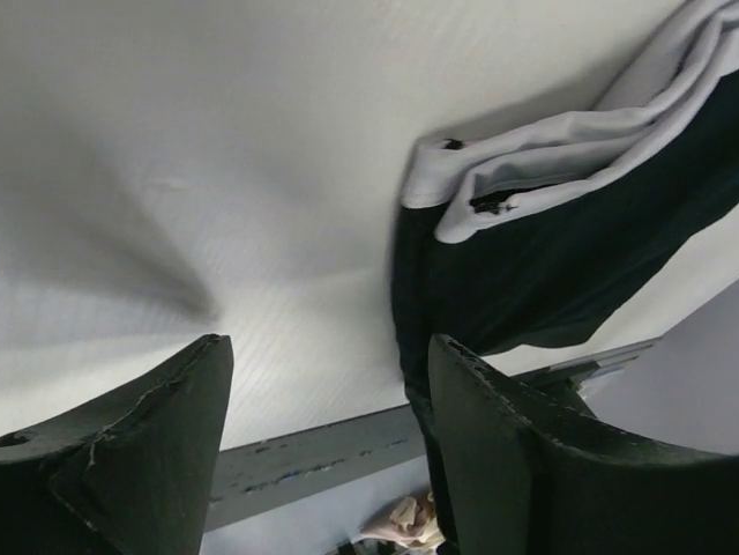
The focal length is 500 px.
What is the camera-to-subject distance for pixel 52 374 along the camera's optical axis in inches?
5.39

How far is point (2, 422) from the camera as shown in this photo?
0.142m

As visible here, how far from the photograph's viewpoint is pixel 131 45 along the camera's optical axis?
0.269ft

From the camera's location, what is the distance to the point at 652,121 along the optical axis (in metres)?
0.160

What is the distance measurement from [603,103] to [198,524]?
0.550ft

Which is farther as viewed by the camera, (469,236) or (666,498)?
(469,236)

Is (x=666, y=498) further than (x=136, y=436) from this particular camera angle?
No

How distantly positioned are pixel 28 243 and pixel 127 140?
0.105 feet

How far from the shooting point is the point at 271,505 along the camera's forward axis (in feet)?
1.206

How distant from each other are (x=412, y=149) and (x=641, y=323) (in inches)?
18.67

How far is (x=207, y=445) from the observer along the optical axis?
121 millimetres

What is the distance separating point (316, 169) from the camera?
5.02 inches

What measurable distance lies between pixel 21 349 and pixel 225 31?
0.096 m

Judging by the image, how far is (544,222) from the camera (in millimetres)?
189

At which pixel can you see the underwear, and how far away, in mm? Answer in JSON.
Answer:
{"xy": [553, 243], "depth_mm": 201}

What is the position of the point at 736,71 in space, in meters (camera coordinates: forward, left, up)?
(0.169, -0.117, 0.066)

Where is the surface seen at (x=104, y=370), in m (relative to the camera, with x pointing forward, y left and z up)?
(0.148, 0.081, -0.028)
